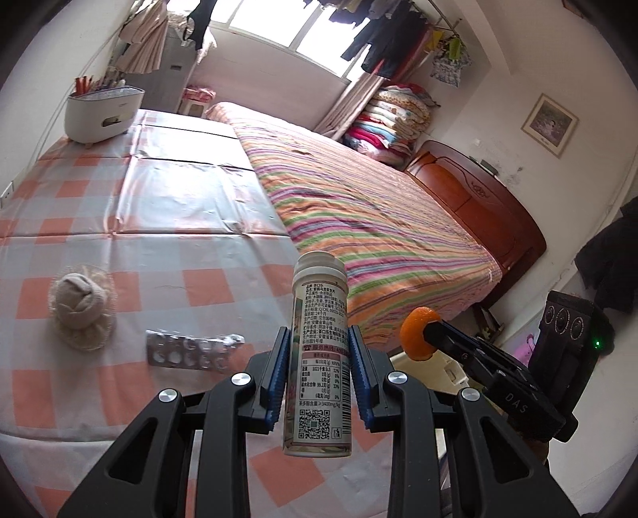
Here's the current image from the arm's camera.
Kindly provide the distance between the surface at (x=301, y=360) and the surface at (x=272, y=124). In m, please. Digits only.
1.261
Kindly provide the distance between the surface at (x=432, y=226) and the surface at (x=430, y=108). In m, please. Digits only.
2.072
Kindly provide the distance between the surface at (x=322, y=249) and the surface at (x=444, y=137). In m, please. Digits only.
2.591
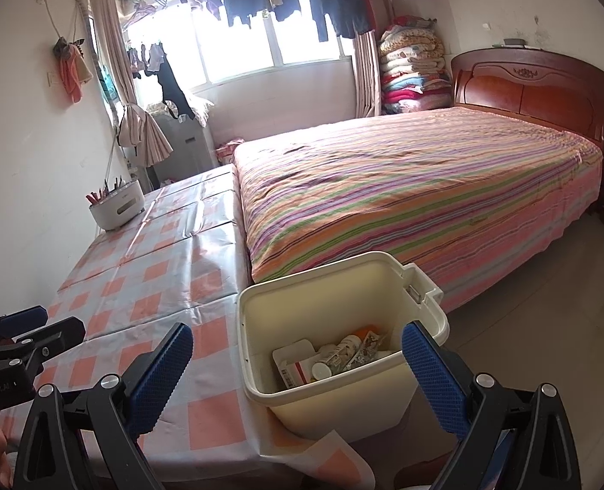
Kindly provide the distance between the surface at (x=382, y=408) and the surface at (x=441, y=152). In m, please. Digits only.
0.735
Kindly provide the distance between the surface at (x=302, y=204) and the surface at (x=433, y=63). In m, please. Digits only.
2.563
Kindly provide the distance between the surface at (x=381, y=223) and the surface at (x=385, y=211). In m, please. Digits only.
0.024
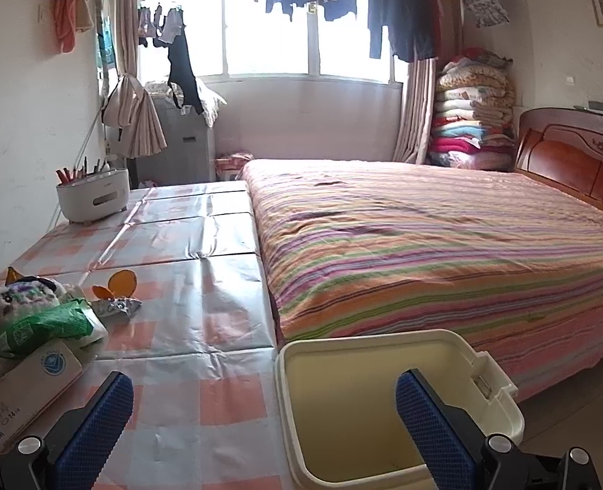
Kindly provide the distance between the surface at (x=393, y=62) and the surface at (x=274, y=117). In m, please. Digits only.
1.278
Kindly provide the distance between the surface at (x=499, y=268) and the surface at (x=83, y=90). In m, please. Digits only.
1.751
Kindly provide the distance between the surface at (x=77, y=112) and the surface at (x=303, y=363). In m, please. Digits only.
1.531
